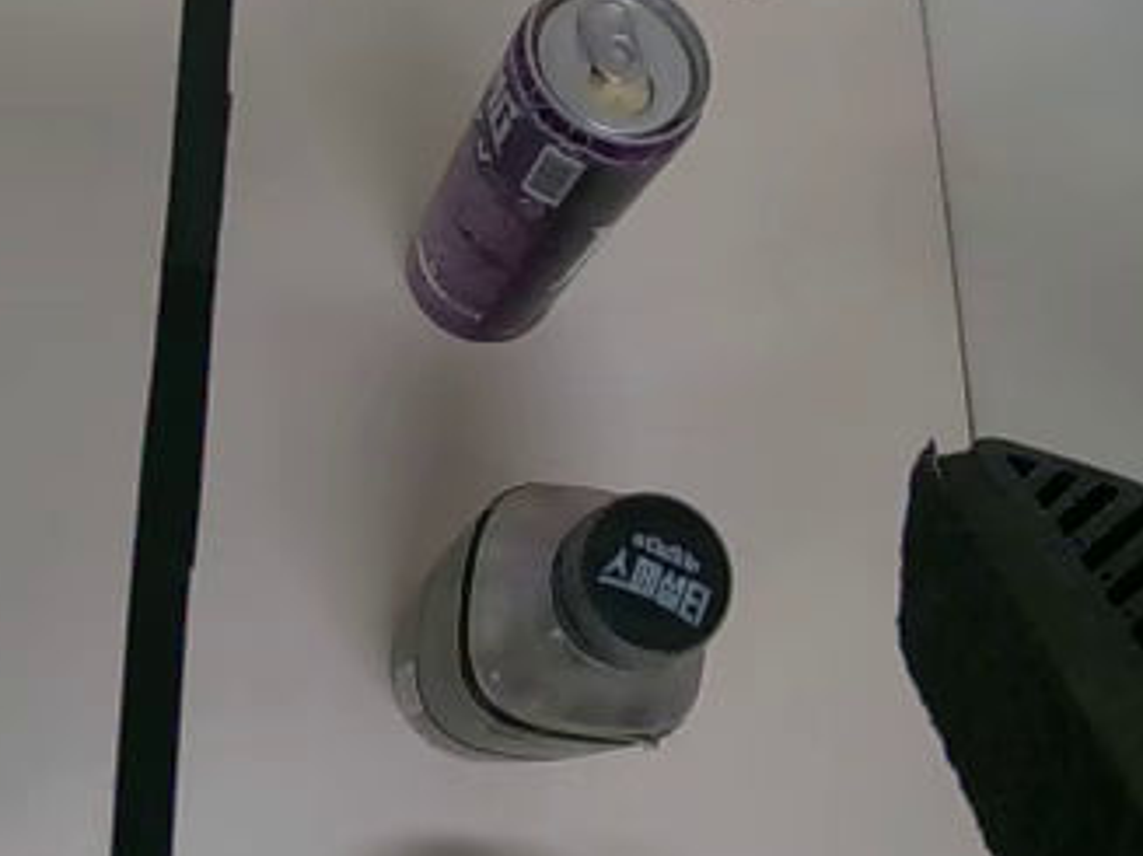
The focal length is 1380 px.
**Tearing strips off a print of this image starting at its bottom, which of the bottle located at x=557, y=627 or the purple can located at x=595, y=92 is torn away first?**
the bottle

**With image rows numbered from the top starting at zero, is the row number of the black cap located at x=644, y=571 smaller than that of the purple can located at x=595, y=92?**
no

